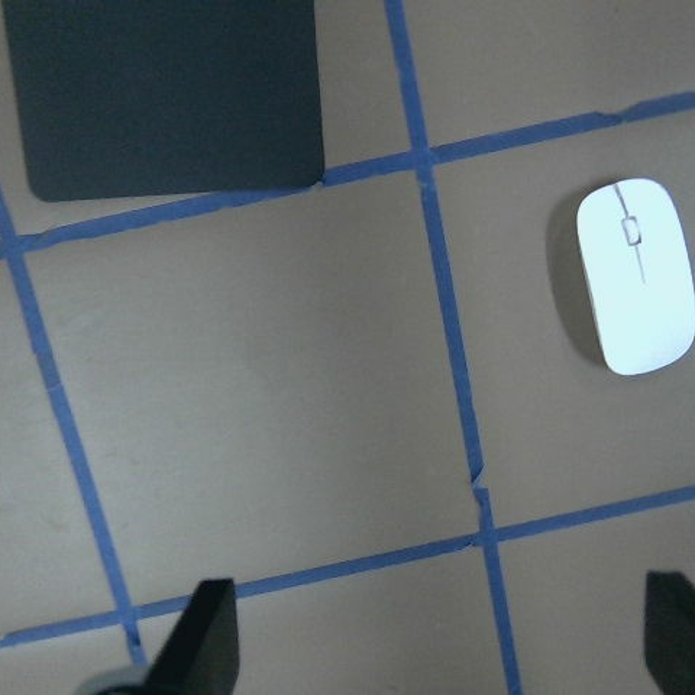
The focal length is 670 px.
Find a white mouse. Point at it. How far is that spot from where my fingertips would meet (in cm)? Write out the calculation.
Where the fingertips would meet: at (436, 590), depth: about 16.0 cm
White mouse: at (633, 245), depth: about 37.4 cm
Forward = object depth - fingertip depth = 37.4 - 16.0 = 21.4 cm
Right of the fingertips: about 12.5 cm
Down from the fingertips: about -11.4 cm
Total distance = sqrt(forward^2 + right^2 + down^2) = sqrt(21.4^2 + 12.5^2 + (-11.4)^2) = 27.3 cm
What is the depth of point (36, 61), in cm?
36.1
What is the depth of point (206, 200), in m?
0.381
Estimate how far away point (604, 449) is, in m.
0.425
